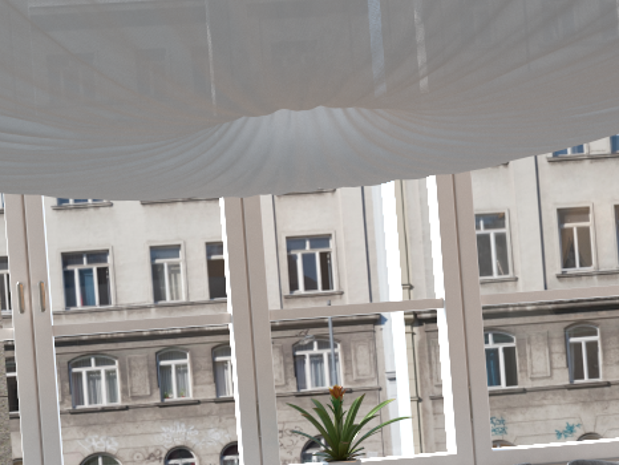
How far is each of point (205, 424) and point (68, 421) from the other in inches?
281

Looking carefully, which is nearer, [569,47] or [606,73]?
[569,47]

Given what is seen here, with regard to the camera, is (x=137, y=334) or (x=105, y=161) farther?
(x=137, y=334)

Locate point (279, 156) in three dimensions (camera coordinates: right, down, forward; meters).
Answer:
(-0.04, -0.10, 1.55)

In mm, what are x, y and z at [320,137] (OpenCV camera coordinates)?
(13, -119, 1527)

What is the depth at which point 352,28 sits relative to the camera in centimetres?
99

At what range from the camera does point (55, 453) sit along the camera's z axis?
3563 millimetres

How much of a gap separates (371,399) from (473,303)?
175 ft

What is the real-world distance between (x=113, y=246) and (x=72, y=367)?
21.4 feet

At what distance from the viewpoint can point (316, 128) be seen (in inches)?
59.7

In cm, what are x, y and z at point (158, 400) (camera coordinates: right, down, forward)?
(-755, 841, 5826)

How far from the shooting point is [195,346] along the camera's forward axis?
192ft

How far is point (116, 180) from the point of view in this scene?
1.50 metres

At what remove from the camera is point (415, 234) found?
180ft

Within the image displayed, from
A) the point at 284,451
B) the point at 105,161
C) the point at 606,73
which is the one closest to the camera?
the point at 606,73

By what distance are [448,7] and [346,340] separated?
5651cm

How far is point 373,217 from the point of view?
57.7 meters

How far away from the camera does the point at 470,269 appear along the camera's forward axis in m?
3.87

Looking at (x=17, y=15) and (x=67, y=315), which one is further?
(x=67, y=315)

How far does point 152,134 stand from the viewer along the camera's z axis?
49.4 inches

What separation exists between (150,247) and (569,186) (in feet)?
66.8

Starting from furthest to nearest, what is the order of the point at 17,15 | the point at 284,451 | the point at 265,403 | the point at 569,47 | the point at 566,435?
the point at 284,451 > the point at 566,435 > the point at 265,403 > the point at 569,47 > the point at 17,15

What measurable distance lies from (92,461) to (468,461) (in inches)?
2223
